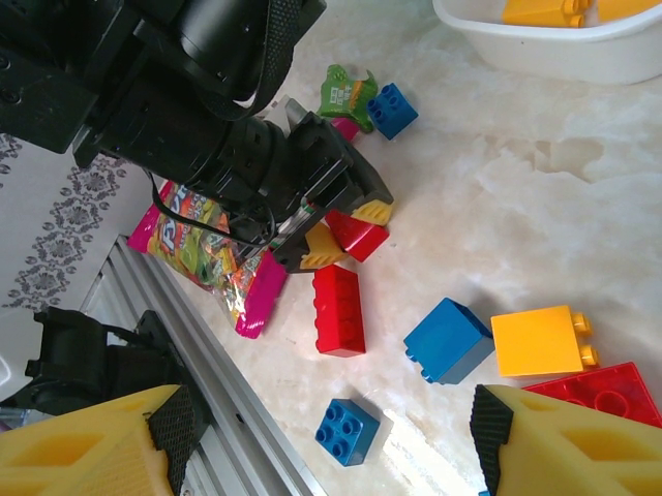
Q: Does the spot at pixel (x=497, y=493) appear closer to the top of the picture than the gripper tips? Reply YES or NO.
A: NO.
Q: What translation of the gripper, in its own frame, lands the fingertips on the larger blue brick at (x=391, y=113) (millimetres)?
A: Go 50 mm to the right, 31 mm up and 278 mm forward.
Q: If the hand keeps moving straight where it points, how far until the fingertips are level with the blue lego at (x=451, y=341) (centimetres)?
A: Something like 11.6 cm.
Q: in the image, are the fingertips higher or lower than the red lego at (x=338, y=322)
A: In the image, the fingertips appear lower than the red lego at (x=338, y=322).
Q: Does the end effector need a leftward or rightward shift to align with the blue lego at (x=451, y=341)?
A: right
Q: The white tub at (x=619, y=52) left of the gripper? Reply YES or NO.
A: NO
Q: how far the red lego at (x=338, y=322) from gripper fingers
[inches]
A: 7.6 in away.
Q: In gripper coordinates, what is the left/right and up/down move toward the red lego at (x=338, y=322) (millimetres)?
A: To line the gripper up with the red lego at (x=338, y=322) in its own frame, it should move 5 mm to the right and 97 mm down.
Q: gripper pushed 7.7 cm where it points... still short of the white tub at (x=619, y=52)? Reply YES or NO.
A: YES
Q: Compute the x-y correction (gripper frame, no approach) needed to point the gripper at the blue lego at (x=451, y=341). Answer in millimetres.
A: In gripper coordinates, pointing the fingers straight at the blue lego at (x=451, y=341) calls for a shift of 68 mm to the right and 73 mm down.
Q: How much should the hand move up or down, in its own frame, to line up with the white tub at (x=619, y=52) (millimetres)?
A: For the arm to point straight at the white tub at (x=619, y=52), its up/down shift in the end effector's frame is 75 mm up.
